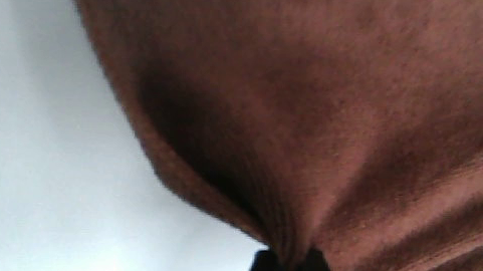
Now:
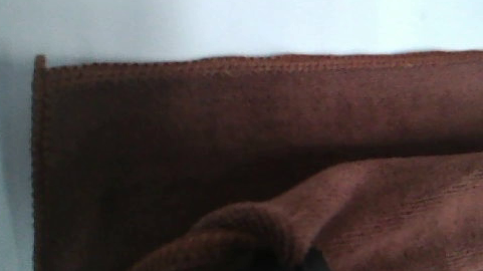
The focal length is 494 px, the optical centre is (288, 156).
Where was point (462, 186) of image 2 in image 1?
moved
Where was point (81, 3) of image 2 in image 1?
out of view
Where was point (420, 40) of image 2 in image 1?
out of view
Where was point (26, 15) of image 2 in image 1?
out of view
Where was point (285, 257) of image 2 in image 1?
on the gripper
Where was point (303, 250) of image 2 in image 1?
on the gripper
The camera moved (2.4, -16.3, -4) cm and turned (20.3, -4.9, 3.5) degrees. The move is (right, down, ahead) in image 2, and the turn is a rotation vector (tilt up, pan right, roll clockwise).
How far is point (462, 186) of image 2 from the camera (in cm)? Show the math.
Match in image 1: it moved, so can't triangulate
Depth: about 18.1 cm
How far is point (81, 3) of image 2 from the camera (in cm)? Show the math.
Match in image 1: out of view, so can't triangulate
Depth: about 14.0 cm
